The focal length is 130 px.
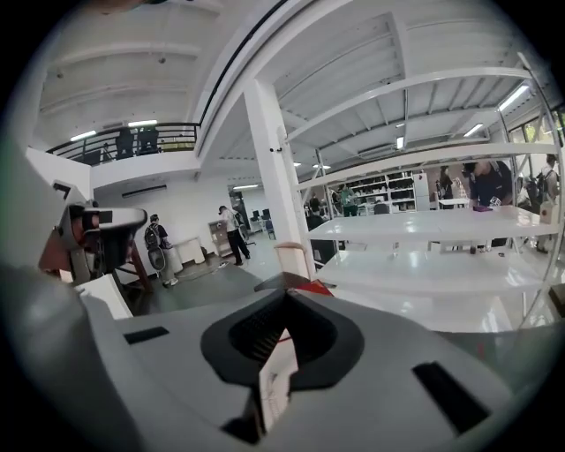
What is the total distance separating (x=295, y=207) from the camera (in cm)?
114.8

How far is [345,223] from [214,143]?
2438 mm

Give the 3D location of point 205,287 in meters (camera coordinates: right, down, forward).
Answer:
(-1.469, 1.163, 2.139)

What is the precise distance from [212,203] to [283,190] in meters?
3.917

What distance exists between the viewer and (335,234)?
0.990m

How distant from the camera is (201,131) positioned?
1.924 metres

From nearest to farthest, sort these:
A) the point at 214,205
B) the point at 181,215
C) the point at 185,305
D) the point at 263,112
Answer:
1. the point at 263,112
2. the point at 185,305
3. the point at 181,215
4. the point at 214,205

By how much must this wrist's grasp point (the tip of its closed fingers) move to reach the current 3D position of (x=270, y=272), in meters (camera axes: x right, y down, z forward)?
(-0.305, 1.030, 2.826)

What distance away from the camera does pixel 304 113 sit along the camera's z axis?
2.020 metres

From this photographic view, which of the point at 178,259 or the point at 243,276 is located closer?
the point at 243,276

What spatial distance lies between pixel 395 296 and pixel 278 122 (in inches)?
66.71

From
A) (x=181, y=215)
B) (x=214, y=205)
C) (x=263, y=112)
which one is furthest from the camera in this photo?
(x=214, y=205)

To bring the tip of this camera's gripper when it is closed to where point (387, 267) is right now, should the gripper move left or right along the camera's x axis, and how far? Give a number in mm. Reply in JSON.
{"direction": "right", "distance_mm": 907}

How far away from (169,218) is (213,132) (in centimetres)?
299.0

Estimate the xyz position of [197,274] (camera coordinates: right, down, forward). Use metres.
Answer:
(-2.058, 1.188, 2.726)

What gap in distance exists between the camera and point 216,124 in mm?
1629

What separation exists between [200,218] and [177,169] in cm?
181.4

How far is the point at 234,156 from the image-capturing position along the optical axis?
10.671ft

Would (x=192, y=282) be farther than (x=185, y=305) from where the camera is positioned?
Yes

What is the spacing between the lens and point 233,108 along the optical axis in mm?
1287

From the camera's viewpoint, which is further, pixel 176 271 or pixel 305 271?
pixel 176 271

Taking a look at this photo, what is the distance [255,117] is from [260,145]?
29.4 cm

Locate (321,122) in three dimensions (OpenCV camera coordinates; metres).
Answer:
(0.263, -0.720, 0.782)

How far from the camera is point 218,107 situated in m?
1.433

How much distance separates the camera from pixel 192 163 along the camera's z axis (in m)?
2.644

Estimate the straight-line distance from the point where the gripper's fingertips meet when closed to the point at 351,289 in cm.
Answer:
105.9

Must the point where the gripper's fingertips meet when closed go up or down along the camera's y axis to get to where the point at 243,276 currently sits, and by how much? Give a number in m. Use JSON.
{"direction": "down", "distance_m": 0.910}
